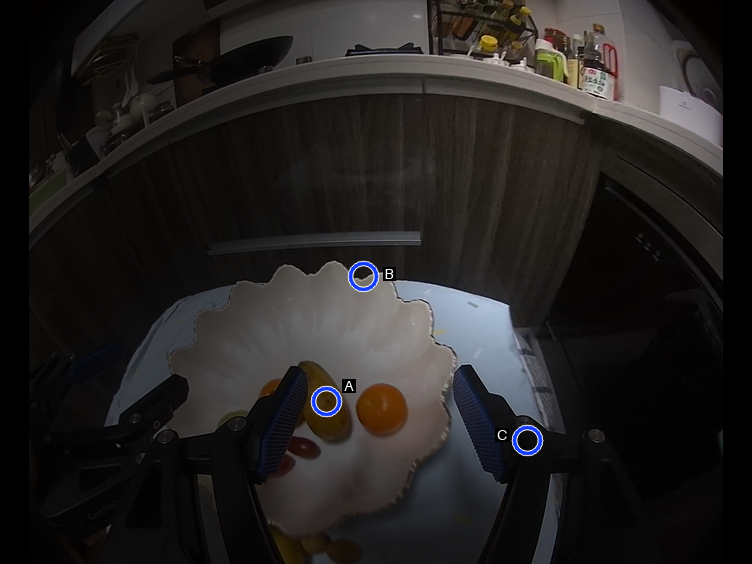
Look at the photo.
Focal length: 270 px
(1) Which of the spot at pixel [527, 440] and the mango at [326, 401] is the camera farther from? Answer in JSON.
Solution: {"estimate": "mango at [326, 401]"}
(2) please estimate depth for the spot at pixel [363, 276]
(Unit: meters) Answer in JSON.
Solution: {"estimate_m": 0.67}
